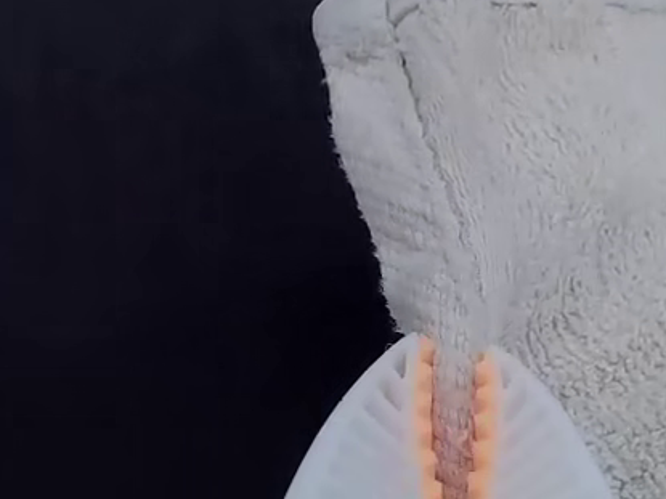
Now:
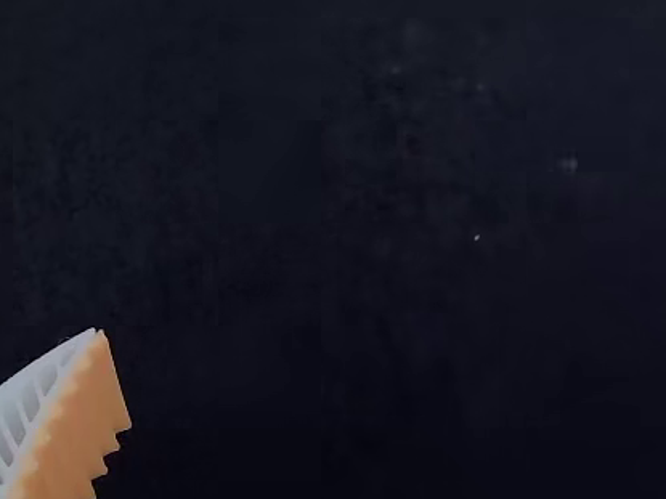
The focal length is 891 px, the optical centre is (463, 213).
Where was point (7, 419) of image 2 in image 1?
on the gripper
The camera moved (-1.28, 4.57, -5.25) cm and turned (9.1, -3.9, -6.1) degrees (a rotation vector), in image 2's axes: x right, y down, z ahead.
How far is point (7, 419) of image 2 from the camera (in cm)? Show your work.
In image 1: it moves with the camera, so can't triangulate
Depth ≈ 9.9 cm
